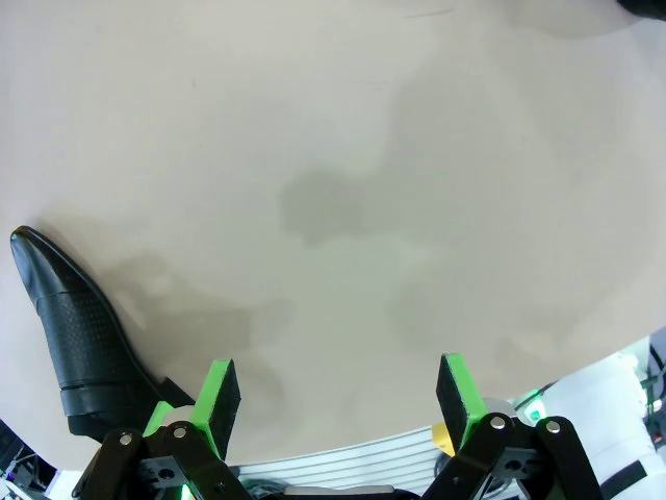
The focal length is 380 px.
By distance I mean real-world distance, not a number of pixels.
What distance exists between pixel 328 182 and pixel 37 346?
0.405 m

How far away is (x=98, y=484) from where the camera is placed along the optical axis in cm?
6.5

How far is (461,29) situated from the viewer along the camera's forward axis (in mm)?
170

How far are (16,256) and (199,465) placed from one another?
0.304 metres

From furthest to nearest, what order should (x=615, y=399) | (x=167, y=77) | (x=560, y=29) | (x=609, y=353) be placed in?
(x=615, y=399)
(x=609, y=353)
(x=167, y=77)
(x=560, y=29)

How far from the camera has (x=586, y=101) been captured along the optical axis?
0.578 feet

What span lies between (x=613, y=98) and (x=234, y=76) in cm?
23.0

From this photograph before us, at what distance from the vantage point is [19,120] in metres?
0.216

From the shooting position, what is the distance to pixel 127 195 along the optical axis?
0.786 feet

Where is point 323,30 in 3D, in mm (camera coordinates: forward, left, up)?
(179, 6, 122)

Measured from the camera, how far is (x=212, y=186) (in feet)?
0.757

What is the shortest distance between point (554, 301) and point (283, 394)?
236 mm

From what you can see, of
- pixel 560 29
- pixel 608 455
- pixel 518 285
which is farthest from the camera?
pixel 608 455

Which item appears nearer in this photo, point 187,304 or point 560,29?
point 560,29

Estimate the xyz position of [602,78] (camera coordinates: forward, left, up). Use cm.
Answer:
(16.7, -16.1, 10.7)

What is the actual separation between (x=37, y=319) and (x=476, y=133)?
1.472 feet

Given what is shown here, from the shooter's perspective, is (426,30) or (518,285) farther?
(518,285)

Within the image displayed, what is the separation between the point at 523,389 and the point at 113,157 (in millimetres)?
374

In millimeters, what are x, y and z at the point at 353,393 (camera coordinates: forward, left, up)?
(307, -17, -115)

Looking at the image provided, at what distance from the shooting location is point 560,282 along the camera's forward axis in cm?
23.6

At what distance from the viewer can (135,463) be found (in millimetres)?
77

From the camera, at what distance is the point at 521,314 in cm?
25.1

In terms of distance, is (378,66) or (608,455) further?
(608,455)
